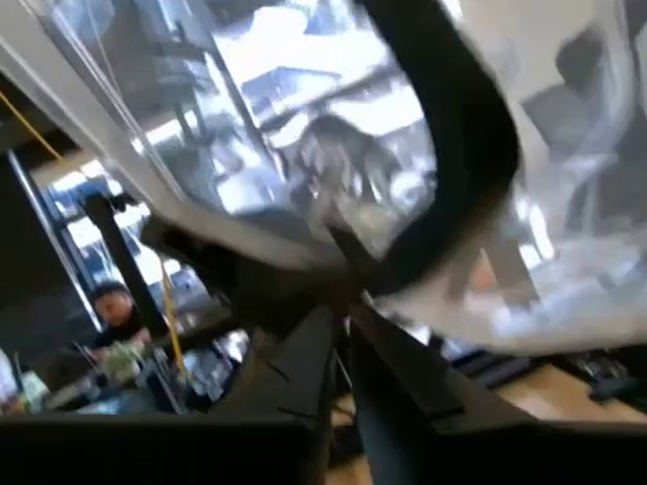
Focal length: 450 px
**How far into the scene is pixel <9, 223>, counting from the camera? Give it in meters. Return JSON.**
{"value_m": 3.105}

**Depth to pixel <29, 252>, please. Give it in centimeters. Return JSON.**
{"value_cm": 310.4}

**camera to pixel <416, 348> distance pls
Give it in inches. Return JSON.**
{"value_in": 3.1}

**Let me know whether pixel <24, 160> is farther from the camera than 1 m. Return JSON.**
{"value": true}

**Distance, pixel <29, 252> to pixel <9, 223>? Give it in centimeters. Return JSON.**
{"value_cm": 26.9}

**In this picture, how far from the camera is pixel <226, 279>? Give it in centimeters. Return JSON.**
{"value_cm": 25.5}

